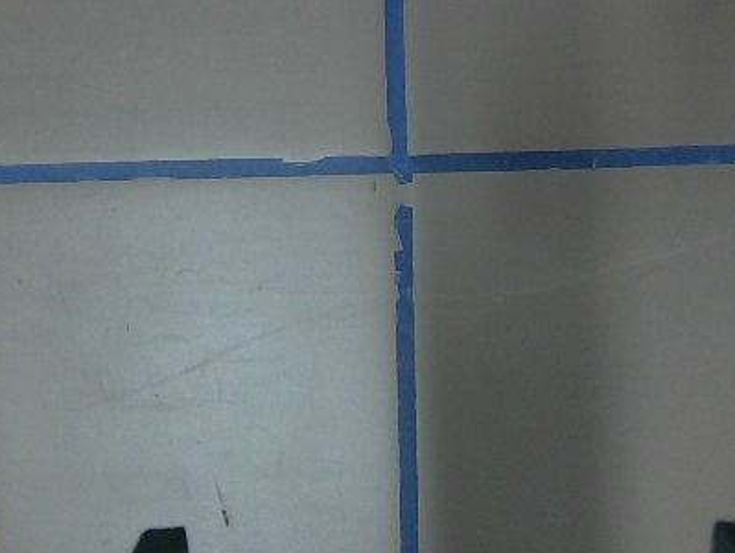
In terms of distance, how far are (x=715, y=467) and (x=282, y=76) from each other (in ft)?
1.039

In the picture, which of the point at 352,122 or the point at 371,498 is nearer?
the point at 352,122

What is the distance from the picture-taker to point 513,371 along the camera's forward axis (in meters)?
0.468

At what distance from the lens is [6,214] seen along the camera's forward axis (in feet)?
1.523

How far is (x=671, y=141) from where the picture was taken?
445mm

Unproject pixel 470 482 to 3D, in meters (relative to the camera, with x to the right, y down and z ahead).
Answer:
(0.057, 0.114, 0.479)

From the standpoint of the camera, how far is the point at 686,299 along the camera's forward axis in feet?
1.501

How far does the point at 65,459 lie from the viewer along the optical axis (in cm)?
48.5

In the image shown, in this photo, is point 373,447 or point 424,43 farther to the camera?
point 373,447

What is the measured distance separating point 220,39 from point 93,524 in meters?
0.279

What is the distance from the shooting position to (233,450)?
48.1 cm

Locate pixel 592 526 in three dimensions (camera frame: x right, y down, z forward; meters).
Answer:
(0.125, 0.138, 0.480)

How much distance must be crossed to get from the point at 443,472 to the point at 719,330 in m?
0.169

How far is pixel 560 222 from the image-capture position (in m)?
0.454

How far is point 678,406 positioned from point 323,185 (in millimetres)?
227

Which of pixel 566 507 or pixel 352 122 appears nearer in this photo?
pixel 352 122

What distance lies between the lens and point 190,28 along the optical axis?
1.461ft

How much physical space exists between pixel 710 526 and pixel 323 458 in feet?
0.713

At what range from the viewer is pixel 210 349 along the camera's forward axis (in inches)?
18.58

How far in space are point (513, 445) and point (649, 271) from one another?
0.394ft

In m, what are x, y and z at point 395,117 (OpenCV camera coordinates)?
(0.015, -0.084, 0.449)
